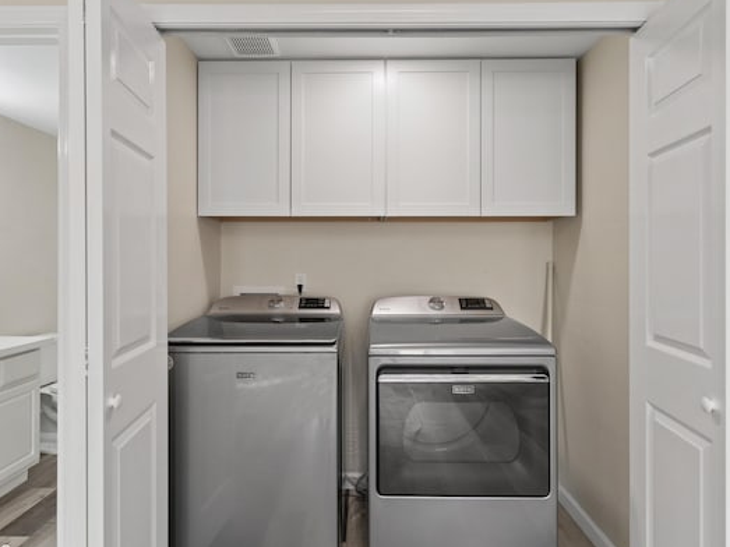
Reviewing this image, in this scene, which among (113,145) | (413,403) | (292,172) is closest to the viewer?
(113,145)

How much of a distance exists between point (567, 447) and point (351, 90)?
7.03ft

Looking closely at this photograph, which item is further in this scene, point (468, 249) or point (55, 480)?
point (468, 249)

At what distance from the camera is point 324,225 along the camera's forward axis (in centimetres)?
289

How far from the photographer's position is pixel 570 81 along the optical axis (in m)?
2.58

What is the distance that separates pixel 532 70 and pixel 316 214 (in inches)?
50.5

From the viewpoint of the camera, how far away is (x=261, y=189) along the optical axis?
2.57 metres

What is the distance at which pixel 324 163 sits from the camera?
2578mm

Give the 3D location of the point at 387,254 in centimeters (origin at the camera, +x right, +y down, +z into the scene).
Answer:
(13, -11, 291)

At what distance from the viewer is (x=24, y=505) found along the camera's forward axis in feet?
5.39

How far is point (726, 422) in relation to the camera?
118 centimetres

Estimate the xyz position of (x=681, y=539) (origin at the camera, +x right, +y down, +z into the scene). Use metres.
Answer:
(0.84, 0.71, 1.38)

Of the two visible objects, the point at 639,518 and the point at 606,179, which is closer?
the point at 639,518

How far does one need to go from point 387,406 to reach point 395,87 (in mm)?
1552

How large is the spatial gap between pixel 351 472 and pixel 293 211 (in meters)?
1.49

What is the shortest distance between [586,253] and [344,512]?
5.60 feet

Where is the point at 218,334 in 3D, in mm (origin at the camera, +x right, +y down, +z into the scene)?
(-599, 248, 2103)

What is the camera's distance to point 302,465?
1.96 metres

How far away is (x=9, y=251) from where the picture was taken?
5.53ft

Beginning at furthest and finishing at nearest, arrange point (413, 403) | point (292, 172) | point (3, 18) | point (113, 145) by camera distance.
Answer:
point (292, 172), point (413, 403), point (3, 18), point (113, 145)

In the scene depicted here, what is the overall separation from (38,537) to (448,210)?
6.87 ft

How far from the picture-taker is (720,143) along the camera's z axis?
3.94 feet

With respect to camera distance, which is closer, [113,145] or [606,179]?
[113,145]
